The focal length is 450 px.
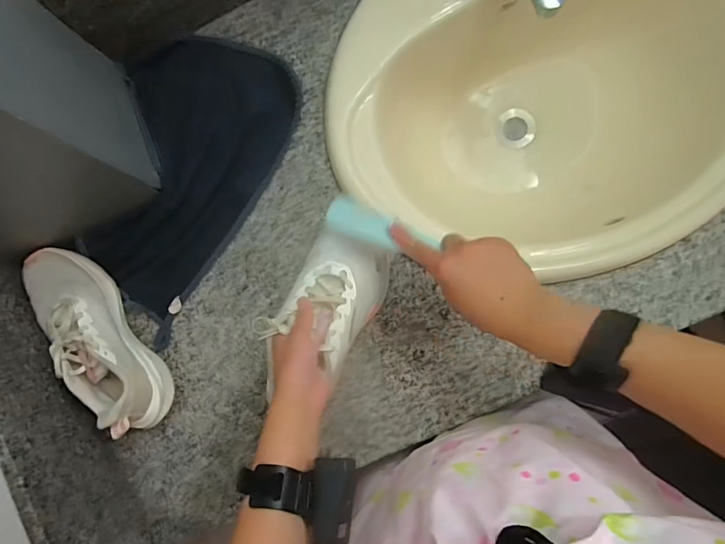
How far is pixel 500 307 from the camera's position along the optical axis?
0.413 meters

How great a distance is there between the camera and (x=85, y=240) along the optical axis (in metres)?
0.547

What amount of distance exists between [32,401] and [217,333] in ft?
0.708

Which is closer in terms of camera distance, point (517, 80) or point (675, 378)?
point (675, 378)

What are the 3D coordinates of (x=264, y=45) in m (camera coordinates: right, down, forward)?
(-0.127, -0.285, 0.592)

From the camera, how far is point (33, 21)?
43.1 centimetres

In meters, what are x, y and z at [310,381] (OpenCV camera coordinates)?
(-0.052, 0.108, 0.434)

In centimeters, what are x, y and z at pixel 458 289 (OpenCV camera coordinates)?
(8.4, 1.7, 41.9)

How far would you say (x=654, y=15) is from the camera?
0.603 m

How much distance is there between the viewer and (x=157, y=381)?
518mm

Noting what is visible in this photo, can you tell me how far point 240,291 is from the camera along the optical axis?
1.861 ft

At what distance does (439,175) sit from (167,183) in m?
0.378

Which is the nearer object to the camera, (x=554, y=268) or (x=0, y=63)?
(x=0, y=63)

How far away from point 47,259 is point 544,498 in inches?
22.85

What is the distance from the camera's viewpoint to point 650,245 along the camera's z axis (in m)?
0.555

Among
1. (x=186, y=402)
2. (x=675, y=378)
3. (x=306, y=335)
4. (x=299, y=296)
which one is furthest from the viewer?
(x=186, y=402)

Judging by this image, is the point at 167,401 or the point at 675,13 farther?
the point at 675,13

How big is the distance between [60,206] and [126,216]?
0.258 feet

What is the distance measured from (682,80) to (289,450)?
0.624 meters

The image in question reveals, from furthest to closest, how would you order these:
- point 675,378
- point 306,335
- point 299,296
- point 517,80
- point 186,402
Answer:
point 517,80, point 186,402, point 299,296, point 306,335, point 675,378

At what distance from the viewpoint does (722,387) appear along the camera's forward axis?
338 mm

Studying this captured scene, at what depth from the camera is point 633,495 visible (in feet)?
1.232

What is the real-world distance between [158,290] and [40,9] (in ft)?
1.027
